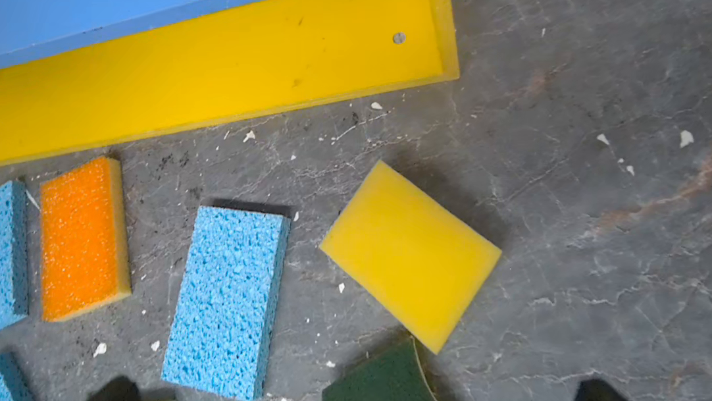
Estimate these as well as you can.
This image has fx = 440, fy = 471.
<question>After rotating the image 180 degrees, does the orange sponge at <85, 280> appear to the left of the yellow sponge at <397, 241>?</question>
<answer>No.</answer>
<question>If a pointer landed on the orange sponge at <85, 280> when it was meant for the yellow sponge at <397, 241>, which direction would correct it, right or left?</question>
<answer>Right.</answer>
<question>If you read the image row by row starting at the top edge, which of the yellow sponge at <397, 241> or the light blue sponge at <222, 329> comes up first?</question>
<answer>The yellow sponge.</answer>
